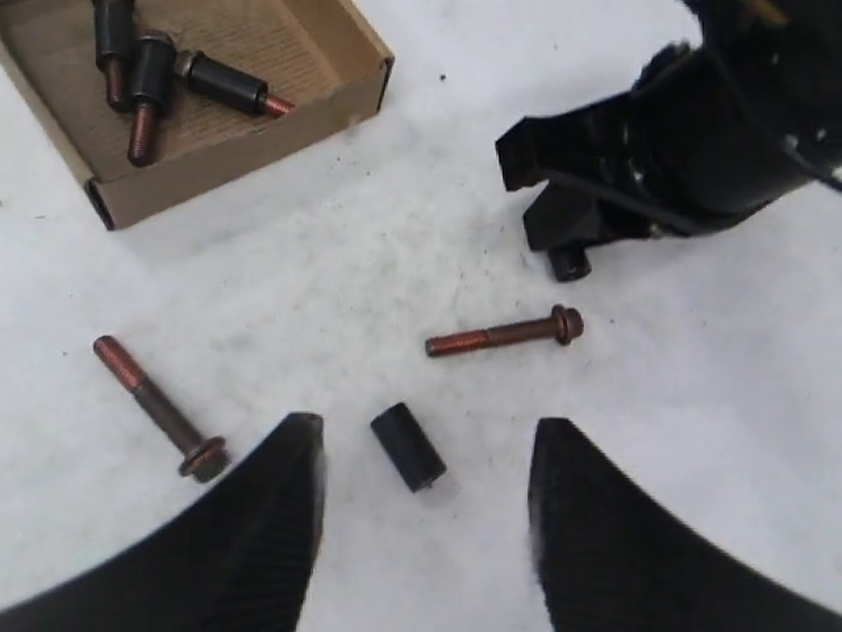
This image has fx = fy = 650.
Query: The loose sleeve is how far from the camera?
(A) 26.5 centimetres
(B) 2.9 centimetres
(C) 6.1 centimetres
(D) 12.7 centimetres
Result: (A) 26.5 centimetres
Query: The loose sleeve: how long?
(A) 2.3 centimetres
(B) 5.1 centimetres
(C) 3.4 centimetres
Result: (C) 3.4 centimetres
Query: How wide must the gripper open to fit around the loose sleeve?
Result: 1.7 centimetres
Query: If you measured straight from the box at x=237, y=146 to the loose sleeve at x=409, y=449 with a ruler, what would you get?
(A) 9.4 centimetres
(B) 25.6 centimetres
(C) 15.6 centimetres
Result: (C) 15.6 centimetres
